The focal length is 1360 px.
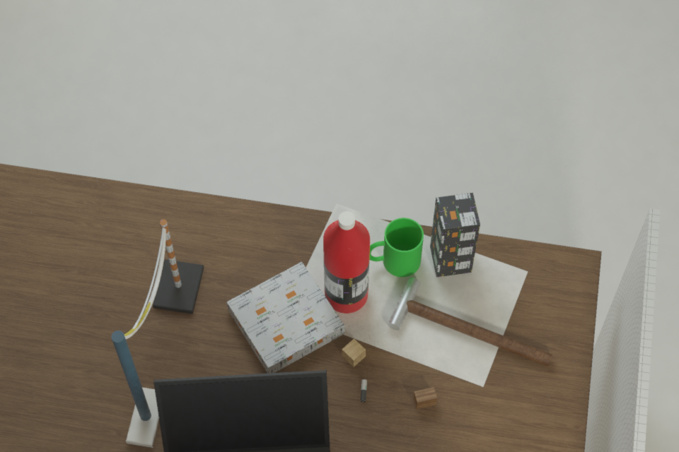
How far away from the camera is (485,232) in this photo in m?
3.503

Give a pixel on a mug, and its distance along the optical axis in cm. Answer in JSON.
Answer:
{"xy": [401, 247], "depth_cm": 278.7}

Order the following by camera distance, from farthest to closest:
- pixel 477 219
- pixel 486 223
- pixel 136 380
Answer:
pixel 486 223
pixel 477 219
pixel 136 380

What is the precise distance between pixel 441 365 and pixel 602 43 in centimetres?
147.1

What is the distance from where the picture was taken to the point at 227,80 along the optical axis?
3734 mm

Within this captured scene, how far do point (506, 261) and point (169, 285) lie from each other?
2.244 feet

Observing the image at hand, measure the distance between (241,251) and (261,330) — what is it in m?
0.206

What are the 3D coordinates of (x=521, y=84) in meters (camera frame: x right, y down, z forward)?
(0.498, -0.388, 3.725)

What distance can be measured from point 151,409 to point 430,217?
1.156 m

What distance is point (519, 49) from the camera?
148.87 inches

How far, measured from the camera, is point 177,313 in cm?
272.1

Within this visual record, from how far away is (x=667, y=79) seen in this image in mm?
3732

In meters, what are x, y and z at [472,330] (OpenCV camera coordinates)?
(0.262, 0.205, 2.674)

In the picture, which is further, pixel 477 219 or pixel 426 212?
pixel 426 212

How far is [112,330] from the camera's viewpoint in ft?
8.867

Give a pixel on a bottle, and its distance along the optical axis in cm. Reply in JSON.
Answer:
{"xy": [346, 263], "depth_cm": 253.0}

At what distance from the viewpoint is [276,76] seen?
3739 mm

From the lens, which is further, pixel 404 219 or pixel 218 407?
pixel 404 219

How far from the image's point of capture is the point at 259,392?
8.129ft
